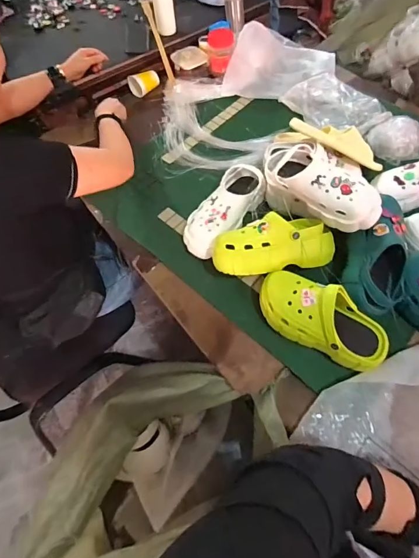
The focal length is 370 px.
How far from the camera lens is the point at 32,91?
3.236ft

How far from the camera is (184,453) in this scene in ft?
2.712

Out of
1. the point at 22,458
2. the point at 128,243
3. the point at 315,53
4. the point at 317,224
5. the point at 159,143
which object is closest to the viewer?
the point at 317,224

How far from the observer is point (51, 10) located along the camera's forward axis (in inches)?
46.41

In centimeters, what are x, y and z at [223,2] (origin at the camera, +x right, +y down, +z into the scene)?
(4.5, -93.6, 113.1)

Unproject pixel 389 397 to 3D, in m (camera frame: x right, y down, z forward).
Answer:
(0.330, 0.209, 0.707)

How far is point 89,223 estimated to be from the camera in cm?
100.5

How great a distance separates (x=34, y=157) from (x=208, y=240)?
53.7 centimetres

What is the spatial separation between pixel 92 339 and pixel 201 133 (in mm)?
652

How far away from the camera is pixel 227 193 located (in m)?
0.840

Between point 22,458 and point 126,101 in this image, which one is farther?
point 22,458

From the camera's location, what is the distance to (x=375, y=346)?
702mm

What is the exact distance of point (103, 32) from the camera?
3.682 feet

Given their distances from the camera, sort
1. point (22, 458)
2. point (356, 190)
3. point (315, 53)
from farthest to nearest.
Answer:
point (22, 458), point (315, 53), point (356, 190)

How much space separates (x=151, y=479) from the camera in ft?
2.492

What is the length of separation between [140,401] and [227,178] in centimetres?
51.0

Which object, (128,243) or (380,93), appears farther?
(380,93)

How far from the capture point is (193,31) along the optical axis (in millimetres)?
1111

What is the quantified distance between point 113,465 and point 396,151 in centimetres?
93.8

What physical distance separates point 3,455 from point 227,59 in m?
1.448

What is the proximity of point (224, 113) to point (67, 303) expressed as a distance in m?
0.692

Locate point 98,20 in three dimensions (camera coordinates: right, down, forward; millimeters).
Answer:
(-374, -866, 1155)
